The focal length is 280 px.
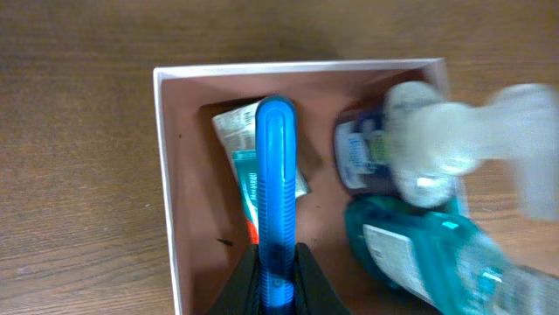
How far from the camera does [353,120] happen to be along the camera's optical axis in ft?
0.758

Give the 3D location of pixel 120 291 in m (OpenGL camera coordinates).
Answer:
(-0.128, -0.107, -0.226)

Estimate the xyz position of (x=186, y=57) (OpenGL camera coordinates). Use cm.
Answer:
(-8.4, 9.0, -25.3)

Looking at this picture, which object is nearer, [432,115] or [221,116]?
[432,115]

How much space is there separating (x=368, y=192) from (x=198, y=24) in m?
0.212

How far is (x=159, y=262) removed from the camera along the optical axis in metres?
0.234

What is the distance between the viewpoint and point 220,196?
0.248 metres

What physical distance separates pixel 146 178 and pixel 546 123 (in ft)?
0.840

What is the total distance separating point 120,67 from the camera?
24.0cm

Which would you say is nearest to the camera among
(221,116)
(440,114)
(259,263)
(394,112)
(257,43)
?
(259,263)

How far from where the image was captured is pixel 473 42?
0.327m

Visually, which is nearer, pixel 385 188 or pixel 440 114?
pixel 440 114

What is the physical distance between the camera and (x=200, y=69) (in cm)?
17.0

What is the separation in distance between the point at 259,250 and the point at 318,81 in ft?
0.528

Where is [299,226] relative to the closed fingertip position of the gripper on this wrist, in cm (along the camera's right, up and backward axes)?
(1.8, -2.9, -16.7)

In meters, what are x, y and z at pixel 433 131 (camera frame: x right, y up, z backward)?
(0.086, 0.015, -0.157)

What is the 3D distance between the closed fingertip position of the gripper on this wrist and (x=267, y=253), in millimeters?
17

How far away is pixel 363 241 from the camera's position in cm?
24.1

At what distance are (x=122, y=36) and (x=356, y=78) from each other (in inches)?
7.92

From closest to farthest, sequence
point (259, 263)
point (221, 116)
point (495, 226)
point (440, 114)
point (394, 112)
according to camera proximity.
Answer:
point (259, 263), point (440, 114), point (394, 112), point (221, 116), point (495, 226)

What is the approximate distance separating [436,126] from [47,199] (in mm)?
281

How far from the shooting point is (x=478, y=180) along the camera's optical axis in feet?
1.023

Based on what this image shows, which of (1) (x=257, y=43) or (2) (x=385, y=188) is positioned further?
(1) (x=257, y=43)

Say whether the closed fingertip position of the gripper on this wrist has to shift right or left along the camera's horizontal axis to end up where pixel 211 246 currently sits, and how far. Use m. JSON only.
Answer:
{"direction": "left", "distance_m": 0.058}

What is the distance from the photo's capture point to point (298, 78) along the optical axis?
0.202 metres

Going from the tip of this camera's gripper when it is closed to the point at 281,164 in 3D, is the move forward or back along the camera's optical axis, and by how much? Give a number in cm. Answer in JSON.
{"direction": "back", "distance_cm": 2.0}

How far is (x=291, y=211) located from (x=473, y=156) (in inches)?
4.70
